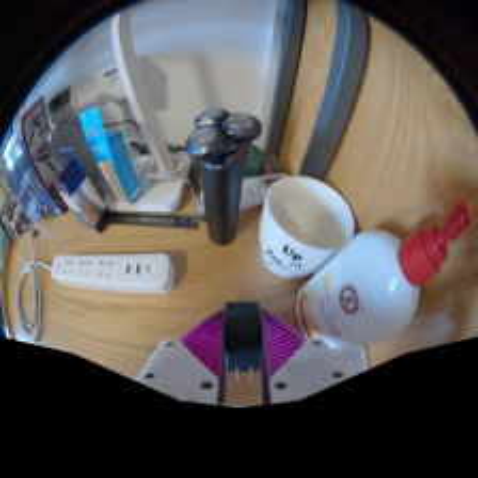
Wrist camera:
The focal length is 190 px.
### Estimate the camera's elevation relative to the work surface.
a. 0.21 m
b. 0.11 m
a. 0.21 m

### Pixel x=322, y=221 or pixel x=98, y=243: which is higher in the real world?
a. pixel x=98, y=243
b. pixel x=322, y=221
b. pixel x=322, y=221

